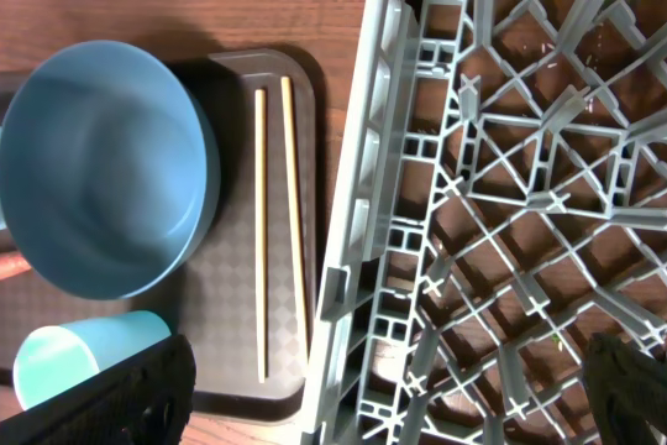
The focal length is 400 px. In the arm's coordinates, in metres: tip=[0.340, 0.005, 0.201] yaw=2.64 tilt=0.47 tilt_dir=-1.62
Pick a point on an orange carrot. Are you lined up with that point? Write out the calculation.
Orange carrot: at (9, 265)
Spot straight below the gripper: (430, 286)
Error right in the picture: about -0.399 m
Error up in the picture: about -0.012 m (measured parallel to the ground, though from here the point appears above the landing spot)
Picture right, in the arm's axes = (cos(yaw), sin(yaw)) = (cos(2.64), sin(2.64)) = (-0.877, 0.481)
Picture up, in the arm's axes = (-sin(yaw), cos(yaw)) = (-0.481, -0.877)
Move = error right * picture right + error up * picture up = -0.399 * (-0.877, 0.481) + (-0.012) * (-0.481, -0.877) = (0.356, -0.181) m
Target = tip + move = (0.340, 0.005) + (0.356, -0.181) = (0.696, -0.176) m
Distance to move = sqrt(0.356^2 + (-0.181)^2) = 0.399 m
Lined up (within 0.02 m)? 0.399 >= 0.02, so no
